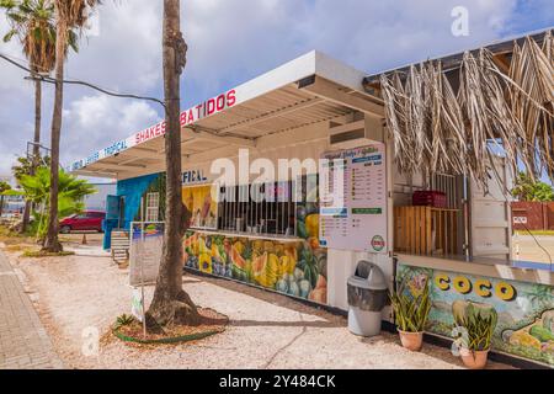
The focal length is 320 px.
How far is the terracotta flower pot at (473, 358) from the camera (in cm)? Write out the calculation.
Endpoints: (460, 358), (487, 358)
Real span ≈ 30.5 cm
Span in the image = 487 − 460 = 27 px
Distance from the camera = focal length × real span / span in the image = 320 × 30.5 / 27 = 361.5 cm
